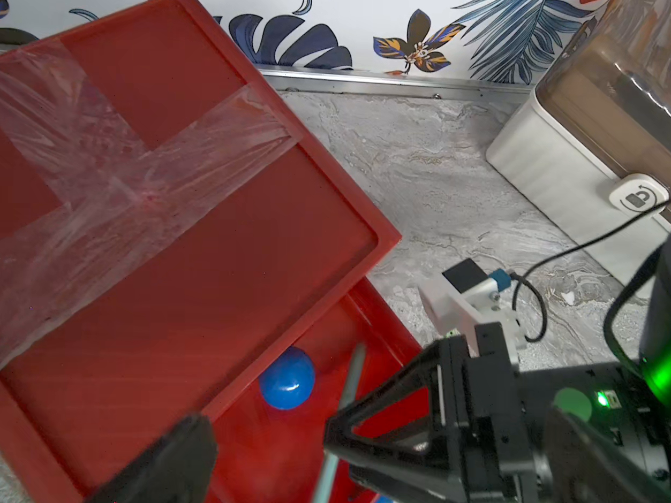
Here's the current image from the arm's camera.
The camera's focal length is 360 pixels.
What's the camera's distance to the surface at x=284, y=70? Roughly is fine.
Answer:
Looking through the camera, the surface at x=284, y=70 is about 0.51 metres away.
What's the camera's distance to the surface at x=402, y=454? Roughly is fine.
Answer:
Looking through the camera, the surface at x=402, y=454 is about 0.18 metres away.
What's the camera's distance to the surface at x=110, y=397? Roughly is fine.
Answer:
Looking through the camera, the surface at x=110, y=397 is about 0.17 metres away.
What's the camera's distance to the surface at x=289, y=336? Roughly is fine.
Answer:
Looking through the camera, the surface at x=289, y=336 is about 0.18 metres away.
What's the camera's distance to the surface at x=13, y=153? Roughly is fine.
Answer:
Looking through the camera, the surface at x=13, y=153 is about 0.19 metres away.
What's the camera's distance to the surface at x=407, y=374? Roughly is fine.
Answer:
Looking through the camera, the surface at x=407, y=374 is about 0.21 metres away.
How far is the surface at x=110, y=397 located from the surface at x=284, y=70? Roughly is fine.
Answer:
The Euclidean distance from the surface at x=110, y=397 to the surface at x=284, y=70 measures 0.45 metres.
